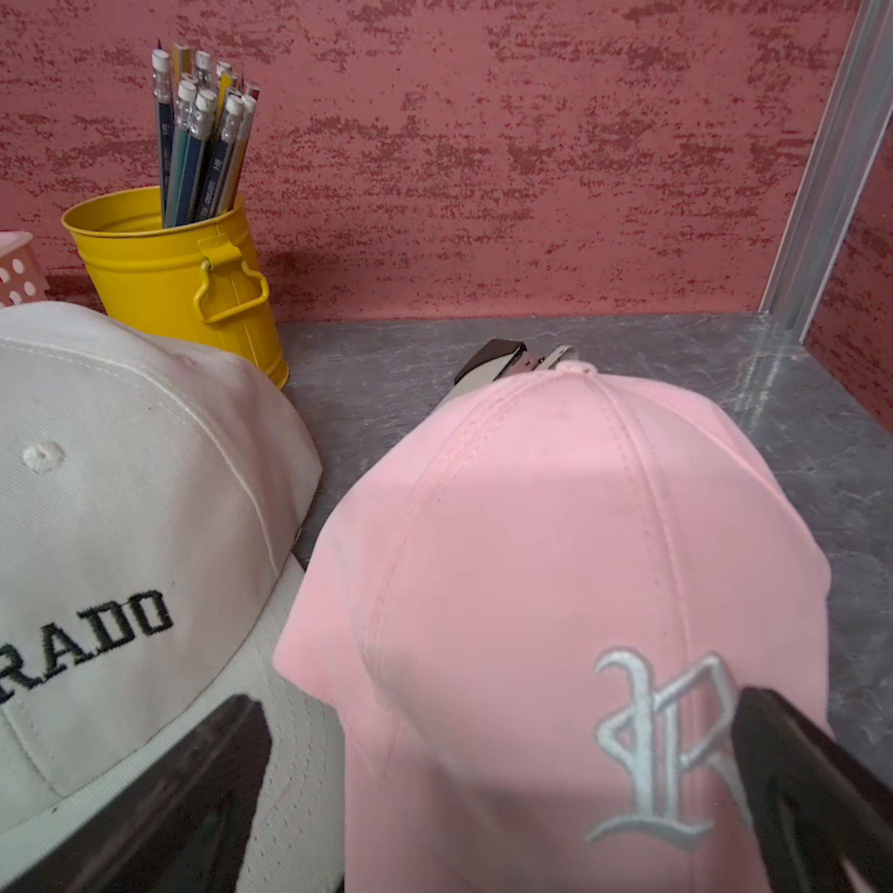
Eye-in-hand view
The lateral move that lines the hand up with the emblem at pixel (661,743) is 3.6 cm to the right.
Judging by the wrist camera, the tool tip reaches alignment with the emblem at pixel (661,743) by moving down.
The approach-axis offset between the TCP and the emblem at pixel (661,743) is 0.8 cm.
